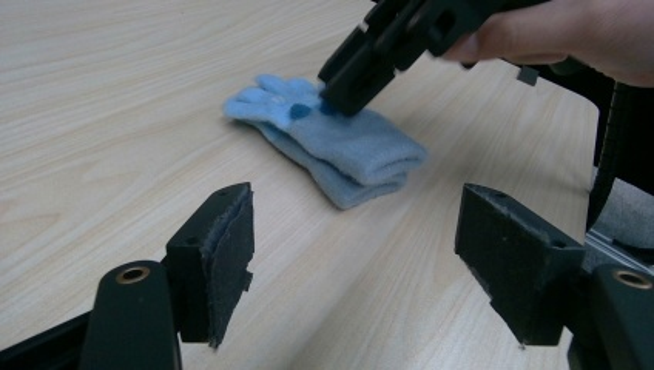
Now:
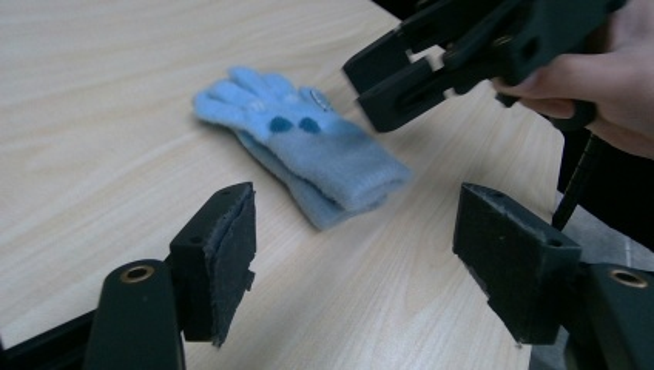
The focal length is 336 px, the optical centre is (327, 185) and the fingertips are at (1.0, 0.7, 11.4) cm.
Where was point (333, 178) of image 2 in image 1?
[348, 155]
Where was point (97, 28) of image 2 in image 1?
[134, 61]
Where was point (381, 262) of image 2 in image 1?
[408, 240]
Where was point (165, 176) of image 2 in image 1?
[200, 177]
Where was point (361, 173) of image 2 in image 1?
[375, 149]
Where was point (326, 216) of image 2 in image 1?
[346, 194]
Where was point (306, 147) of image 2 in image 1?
[323, 130]
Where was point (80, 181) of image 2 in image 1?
[127, 187]
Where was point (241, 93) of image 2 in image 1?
[265, 94]
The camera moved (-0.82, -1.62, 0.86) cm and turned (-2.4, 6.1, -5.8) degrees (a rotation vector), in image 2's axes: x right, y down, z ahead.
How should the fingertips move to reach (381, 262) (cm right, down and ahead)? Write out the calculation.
Same point in image 1: (408, 240)
Lens distortion: small
Corrected for the turn = (408, 240) rotated by (2.4, -6.1, 5.8) degrees = (366, 231)
Disparity in y = 231 - 262 = -31 px
Pixels from centre = 231 - 185 = 46 px
Depth = (focal length * move down - pixels from centre * move ahead) / disparity = (336 * (-1.62) - 46 * 0.86) / (-31) = (-544.32 - 39.56) / (-31) = -583.88 / (-31) = 18.8 cm
Right of the camera = (x - centre x) * depth / focal length = (381 - 327) * 18.8 / 336 = 3.0 cm
Down from the camera = (y - centre y) * depth / focal length = (262 - 185) * 18.8 / 336 = 4.3 cm
Offset = (right, down, depth) - fingertips = (3.0, 4.3, 18.8) - (1.0, 0.7, 11.4) = (2.0, 3.6, 7.4) cm
Between the fingers? no
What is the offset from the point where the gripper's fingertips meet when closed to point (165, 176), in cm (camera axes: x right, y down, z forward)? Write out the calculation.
Same point in image 1: (200, 177)
Lens distortion: small
Corrected for the turn = (200, 177) rotated by (2.4, -6.1, 5.8) degrees = (159, 147)
Disparity in y = 147 - 176 = -29 px
Pixels from centre = 147 - 185 = -38 px
Depth = (focal length * move down - pixels from centre * move ahead) / disparity = (336 * (-1.62) - (-38) * 0.86) / (-29) = (-544.32 - (-32.68)) / (-29) = -511.64 / (-29) = 17.6 cm
Right of the camera = (x - centre x) * depth / focal length = (165 - 327) * 17.6 / 336 = -8.5 cm
Down from the camera = (y - centre y) * depth / focal length = (176 - 185) * 17.6 / 336 = -0.5 cm
Offset = (right, down, depth) - fingertips = (-8.5, -0.5, 17.6) - (1.0, 0.7, 11.4) = (-9.5, -1.2, 6.2) cm
Between the fingers? no
